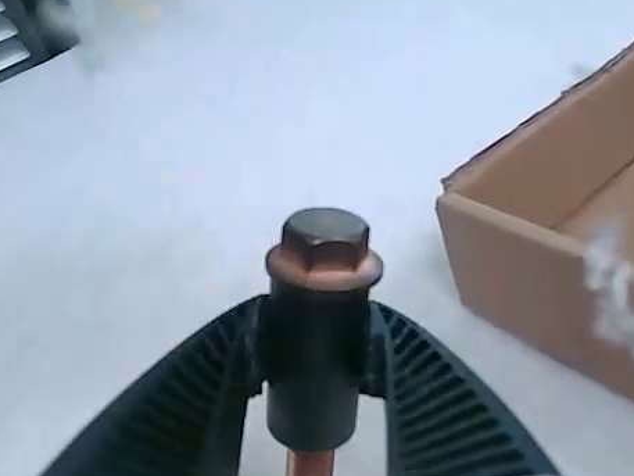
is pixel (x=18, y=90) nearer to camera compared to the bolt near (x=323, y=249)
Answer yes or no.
no

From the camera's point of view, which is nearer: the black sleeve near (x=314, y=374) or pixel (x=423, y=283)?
the black sleeve near (x=314, y=374)

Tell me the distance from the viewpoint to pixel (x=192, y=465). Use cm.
8.8 centimetres

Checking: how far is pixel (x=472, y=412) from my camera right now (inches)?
3.7 inches

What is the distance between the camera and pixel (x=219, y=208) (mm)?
284 millimetres

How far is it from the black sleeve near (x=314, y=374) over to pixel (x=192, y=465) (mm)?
31 millimetres

